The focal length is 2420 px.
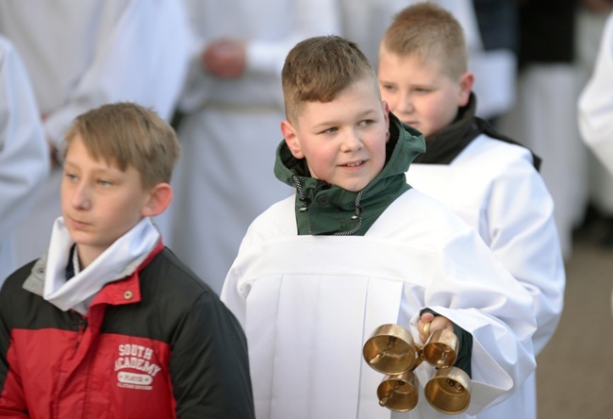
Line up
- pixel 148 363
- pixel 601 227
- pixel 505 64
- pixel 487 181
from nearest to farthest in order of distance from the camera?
pixel 148 363 → pixel 487 181 → pixel 505 64 → pixel 601 227

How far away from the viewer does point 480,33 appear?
49.7 ft

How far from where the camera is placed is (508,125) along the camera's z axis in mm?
17594

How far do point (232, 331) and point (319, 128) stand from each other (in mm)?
646

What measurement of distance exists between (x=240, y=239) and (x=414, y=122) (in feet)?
17.6

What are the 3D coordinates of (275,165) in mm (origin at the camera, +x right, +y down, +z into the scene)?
(-80, -114, 6285)

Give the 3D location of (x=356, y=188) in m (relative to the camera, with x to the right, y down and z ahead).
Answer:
(0.12, -0.05, 5.97)

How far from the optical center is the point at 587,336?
1340 centimetres

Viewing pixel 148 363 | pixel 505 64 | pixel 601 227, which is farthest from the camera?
pixel 601 227

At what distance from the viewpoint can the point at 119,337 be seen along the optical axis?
5617 mm

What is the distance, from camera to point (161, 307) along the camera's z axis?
5.60 metres

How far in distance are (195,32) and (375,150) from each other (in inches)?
262

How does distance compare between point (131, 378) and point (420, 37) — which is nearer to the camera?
point (131, 378)

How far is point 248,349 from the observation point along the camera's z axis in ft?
21.0

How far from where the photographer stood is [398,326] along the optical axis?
17.6 ft

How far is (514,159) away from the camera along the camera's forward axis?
295 inches

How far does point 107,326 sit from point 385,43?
2283 mm

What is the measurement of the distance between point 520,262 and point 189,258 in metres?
5.90

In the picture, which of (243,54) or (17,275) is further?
(243,54)

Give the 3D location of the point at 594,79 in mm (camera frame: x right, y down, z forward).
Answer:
(1211, -545, 10180)

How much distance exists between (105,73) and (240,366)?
17.2ft

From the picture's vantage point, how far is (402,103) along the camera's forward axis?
7422 mm

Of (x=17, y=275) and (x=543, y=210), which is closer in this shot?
(x=17, y=275)
